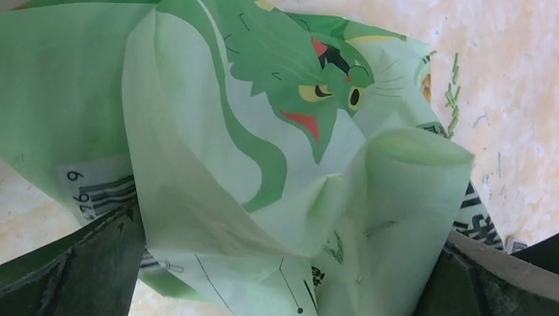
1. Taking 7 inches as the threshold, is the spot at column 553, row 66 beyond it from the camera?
yep
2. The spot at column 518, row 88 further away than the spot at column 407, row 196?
yep
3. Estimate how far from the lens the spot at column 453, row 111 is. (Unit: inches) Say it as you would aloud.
thirteen inches
